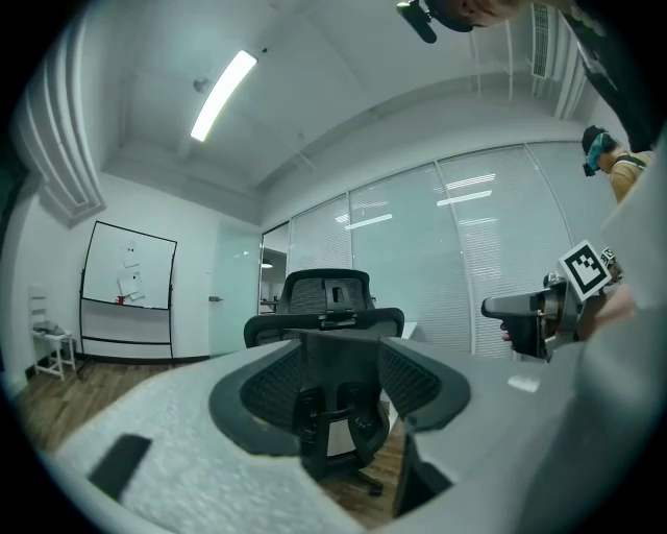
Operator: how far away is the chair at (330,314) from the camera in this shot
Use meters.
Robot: 0.39 m
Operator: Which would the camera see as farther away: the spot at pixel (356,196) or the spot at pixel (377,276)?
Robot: the spot at pixel (356,196)
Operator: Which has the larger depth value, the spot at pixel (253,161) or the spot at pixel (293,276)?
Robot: the spot at pixel (253,161)
